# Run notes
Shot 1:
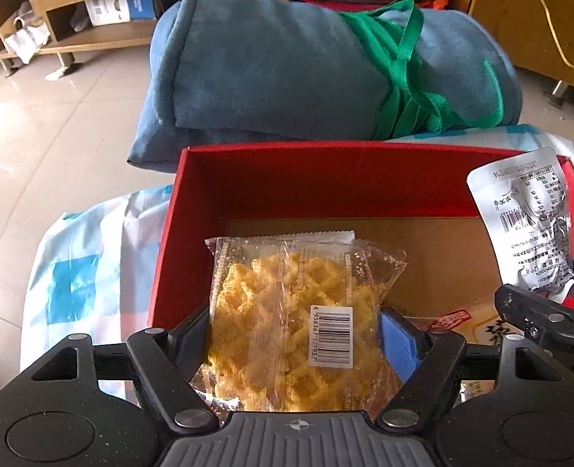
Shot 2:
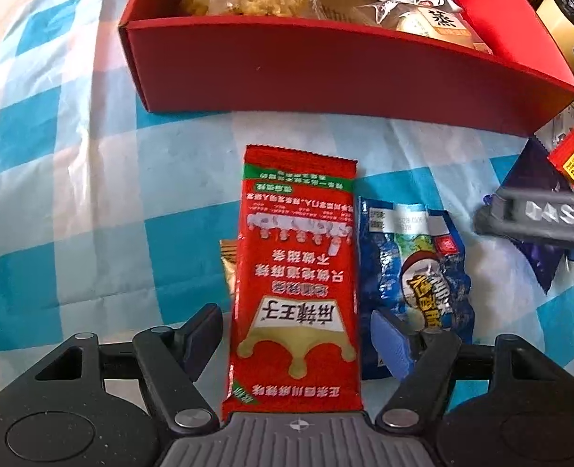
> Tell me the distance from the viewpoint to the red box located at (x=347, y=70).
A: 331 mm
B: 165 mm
B
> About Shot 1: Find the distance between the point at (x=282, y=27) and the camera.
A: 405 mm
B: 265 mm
B
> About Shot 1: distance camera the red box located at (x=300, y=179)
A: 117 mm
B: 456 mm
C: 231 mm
C
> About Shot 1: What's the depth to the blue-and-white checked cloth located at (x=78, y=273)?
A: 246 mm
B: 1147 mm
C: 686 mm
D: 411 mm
A
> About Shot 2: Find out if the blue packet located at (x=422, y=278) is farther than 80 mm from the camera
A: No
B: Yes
B
